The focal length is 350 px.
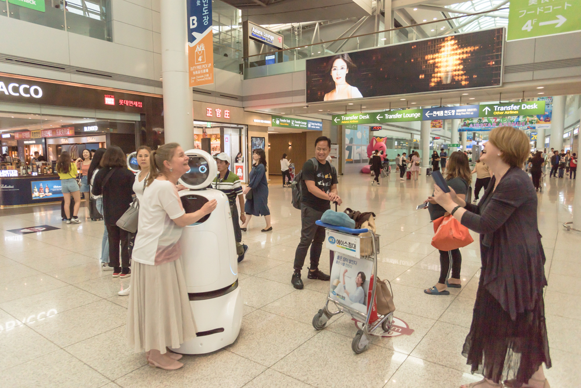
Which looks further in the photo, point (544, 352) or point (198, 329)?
point (198, 329)

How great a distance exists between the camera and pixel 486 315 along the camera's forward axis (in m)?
1.96

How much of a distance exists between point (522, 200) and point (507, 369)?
96 cm

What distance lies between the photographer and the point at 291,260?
16.0 feet

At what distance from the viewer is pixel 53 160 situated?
11.5 meters

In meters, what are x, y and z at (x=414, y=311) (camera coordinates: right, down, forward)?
(1.16, 1.10, 3.28)

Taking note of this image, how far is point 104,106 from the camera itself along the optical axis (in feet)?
32.6

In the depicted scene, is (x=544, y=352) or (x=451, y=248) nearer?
(x=544, y=352)

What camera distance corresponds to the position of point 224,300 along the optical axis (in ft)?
8.66

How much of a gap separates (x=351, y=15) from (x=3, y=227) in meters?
14.4

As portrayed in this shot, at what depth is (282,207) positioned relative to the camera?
380 inches

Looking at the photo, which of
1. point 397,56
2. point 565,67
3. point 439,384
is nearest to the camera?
point 439,384

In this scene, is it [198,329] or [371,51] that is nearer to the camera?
[198,329]

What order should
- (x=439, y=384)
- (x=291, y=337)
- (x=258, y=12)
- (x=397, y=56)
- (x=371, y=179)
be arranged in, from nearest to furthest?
(x=439, y=384) → (x=291, y=337) → (x=397, y=56) → (x=258, y=12) → (x=371, y=179)

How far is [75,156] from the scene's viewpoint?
966 centimetres

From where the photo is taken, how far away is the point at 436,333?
286cm

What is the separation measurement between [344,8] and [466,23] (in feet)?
16.3

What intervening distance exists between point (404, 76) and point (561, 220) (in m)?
5.59

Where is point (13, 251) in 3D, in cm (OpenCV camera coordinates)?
(-428, 89, 542)

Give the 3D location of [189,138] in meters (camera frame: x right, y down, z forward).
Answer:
(-2.68, -1.47, 9.31)

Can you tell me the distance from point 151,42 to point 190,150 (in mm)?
10002

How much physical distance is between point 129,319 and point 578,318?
373 cm

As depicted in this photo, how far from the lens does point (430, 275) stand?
4.25 metres
